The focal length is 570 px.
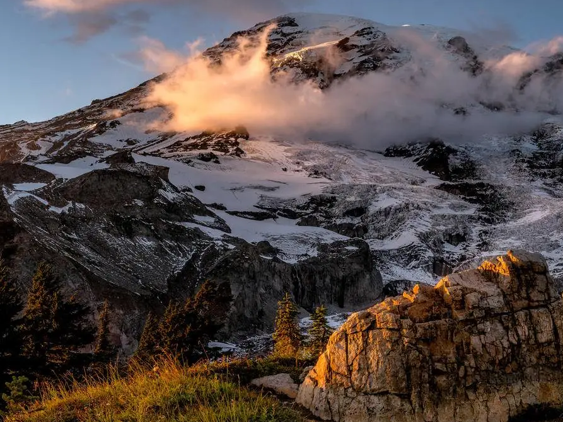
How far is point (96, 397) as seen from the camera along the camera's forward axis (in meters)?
10.2

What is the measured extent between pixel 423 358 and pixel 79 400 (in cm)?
694

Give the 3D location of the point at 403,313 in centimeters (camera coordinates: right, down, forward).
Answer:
(278, 233, 1279)

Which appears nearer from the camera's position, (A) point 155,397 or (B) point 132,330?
(A) point 155,397

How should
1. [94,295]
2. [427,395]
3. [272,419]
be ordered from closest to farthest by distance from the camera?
[272,419]
[427,395]
[94,295]

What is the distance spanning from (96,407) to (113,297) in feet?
198

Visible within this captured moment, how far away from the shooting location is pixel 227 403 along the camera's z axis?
8365mm

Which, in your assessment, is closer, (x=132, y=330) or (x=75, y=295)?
(x=75, y=295)

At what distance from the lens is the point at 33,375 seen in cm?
2615

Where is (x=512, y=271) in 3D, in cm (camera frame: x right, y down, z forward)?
(552, 145, 1329)

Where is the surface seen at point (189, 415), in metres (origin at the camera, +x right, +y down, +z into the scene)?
(-1.30, 2.91, 8.17)

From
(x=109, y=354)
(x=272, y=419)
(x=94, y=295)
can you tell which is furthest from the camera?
(x=94, y=295)

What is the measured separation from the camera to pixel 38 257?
6680 cm

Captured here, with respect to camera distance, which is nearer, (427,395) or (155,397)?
(155,397)

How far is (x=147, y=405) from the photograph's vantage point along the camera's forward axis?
8752mm

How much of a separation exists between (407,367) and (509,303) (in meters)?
2.99

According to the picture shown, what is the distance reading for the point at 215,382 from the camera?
9.48m

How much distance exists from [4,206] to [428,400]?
71927 millimetres

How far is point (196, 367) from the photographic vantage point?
12.3 meters

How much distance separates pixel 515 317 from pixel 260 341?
220 feet

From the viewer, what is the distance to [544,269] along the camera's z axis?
13.5m

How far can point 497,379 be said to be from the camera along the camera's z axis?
39.7 feet

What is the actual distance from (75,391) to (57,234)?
230 ft
